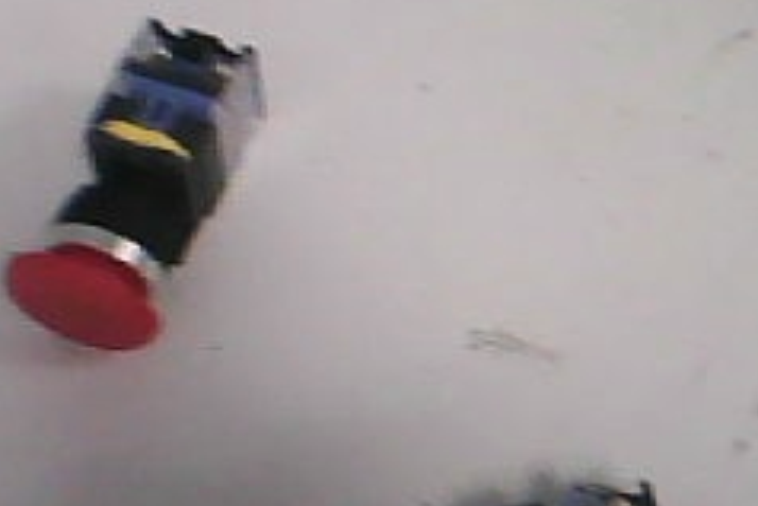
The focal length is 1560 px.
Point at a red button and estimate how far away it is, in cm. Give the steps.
Position in the image: (78, 291)
Edge pixels: (8, 264), (162, 326)
Span in the image = sqrt((162 - 8)^2 + (326 - 264)^2) = 166 px
Actual span: about 3.6 cm
Distance from the camera = focal length * actual span / span in the image = 1560 * 3.6 / 166 = 33.8 cm
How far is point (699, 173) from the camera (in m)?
0.415
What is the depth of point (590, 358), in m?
0.385
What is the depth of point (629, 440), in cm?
37.5
